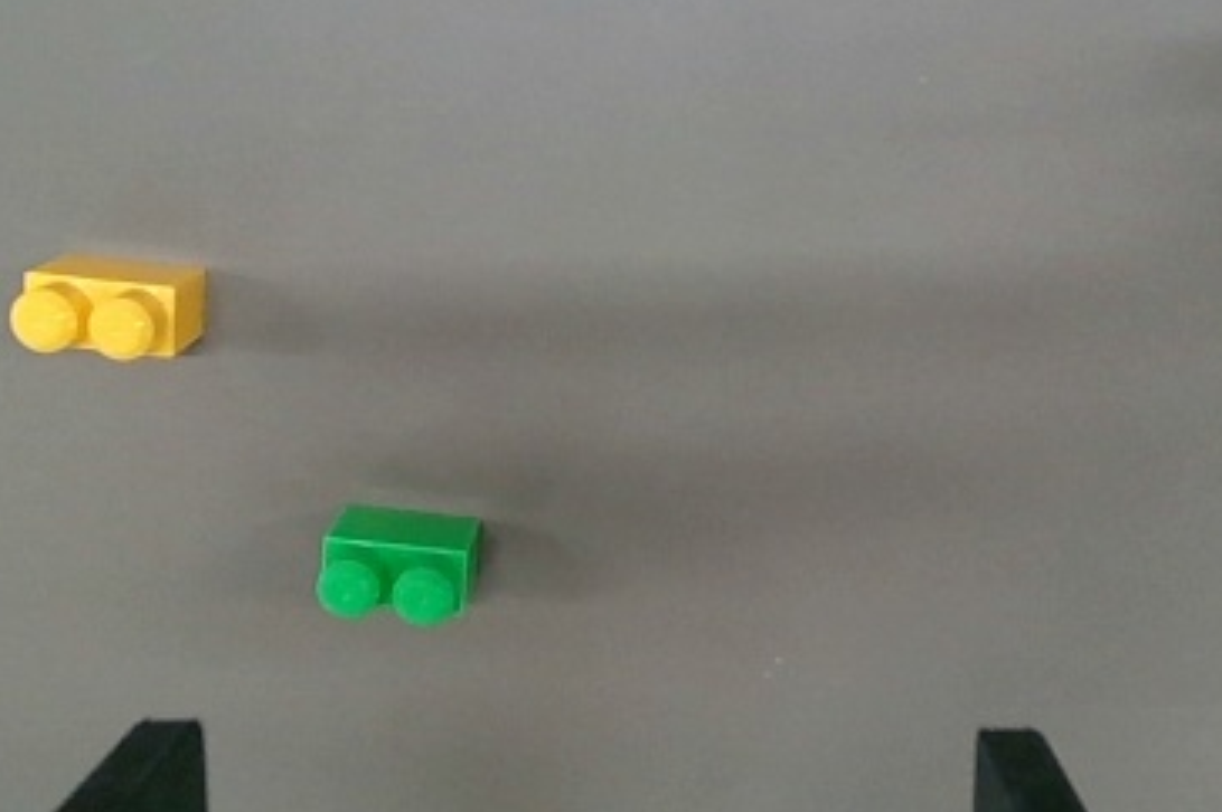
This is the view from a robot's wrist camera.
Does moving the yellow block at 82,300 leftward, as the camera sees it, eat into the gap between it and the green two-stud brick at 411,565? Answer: no
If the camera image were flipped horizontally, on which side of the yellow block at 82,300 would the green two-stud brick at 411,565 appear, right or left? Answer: left
